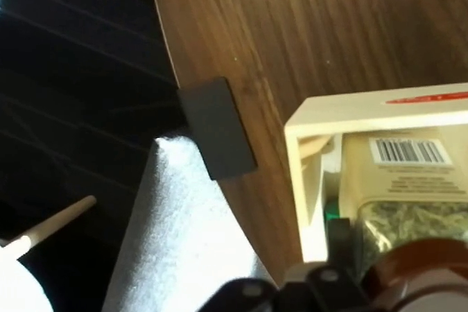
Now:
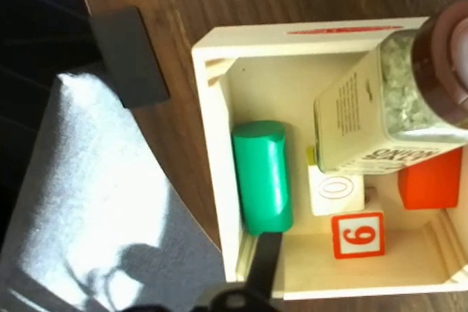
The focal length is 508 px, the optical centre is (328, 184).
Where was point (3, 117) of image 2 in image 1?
[108, 179]
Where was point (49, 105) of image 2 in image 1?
[147, 168]
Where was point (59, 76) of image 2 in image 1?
[157, 140]
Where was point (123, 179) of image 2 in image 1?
[213, 237]
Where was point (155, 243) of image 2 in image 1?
hidden
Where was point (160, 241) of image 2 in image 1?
hidden
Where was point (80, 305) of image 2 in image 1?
out of view
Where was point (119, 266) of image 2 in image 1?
out of view
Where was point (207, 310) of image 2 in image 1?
on the gripper
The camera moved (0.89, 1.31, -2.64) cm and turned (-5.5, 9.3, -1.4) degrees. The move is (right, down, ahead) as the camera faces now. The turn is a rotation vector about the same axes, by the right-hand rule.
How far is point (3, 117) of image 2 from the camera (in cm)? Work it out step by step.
In image 1: (108, 179)
Lens distortion: small
Corrected for the turn = (108, 179) rotated by (5.5, -9.3, 1.4) degrees = (1, 120)
Disparity in y = 120 − 117 = 3 px, too small to triangulate
Depth by eye ≈ 132.5 cm
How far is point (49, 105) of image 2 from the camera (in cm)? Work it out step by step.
In image 1: (147, 168)
Lens distortion: small
Corrected for the turn = (147, 168) rotated by (5.5, -9.3, 1.4) degrees = (46, 110)
Disparity in y = 110 − 105 = 5 px, too small to triangulate
Depth by eye ≈ 98.1 cm
